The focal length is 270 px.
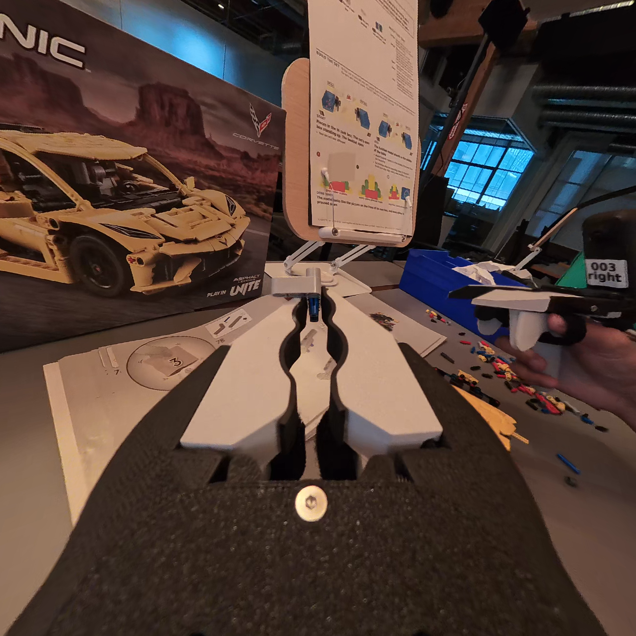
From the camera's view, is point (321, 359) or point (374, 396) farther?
point (321, 359)

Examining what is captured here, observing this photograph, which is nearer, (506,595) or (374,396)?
(506,595)

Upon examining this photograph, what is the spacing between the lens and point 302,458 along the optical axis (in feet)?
0.76

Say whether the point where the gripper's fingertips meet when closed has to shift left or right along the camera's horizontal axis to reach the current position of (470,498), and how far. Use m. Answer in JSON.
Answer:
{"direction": "right", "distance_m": 0.031}

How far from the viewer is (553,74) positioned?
13.715 feet

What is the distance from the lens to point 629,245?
25.7 centimetres

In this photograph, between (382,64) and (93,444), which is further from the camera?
(382,64)

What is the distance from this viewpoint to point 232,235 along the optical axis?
357 millimetres

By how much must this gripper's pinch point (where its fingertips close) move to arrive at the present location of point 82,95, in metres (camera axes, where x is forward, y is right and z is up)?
(0.051, -0.180, 0.155)

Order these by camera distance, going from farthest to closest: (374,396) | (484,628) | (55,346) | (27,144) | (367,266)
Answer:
(367,266)
(55,346)
(27,144)
(374,396)
(484,628)

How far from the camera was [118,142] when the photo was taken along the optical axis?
23.0 centimetres

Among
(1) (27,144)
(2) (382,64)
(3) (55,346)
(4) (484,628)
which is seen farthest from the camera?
(2) (382,64)

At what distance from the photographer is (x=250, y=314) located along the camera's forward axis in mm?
353

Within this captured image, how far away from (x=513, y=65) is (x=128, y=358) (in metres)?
6.59

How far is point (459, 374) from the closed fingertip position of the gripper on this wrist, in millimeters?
299

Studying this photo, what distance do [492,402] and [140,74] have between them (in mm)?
497

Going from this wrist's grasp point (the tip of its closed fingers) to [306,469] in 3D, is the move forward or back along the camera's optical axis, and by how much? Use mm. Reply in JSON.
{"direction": "forward", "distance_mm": 71}

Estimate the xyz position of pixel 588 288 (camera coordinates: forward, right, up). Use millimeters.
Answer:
(305, 309, 34)

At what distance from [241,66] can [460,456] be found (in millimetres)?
4657

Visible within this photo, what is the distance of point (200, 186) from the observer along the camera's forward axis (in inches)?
11.75

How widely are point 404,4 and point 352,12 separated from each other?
0.565 feet

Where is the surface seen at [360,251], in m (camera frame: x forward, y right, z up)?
(0.593, 0.095, 0.148)

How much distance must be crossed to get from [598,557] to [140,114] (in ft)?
1.80

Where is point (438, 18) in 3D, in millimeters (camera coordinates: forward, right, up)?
(3753, 1698, 4214)

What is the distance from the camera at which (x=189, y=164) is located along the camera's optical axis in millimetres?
280

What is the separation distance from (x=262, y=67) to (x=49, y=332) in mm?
4596

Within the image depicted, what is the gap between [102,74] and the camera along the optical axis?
0.679 ft
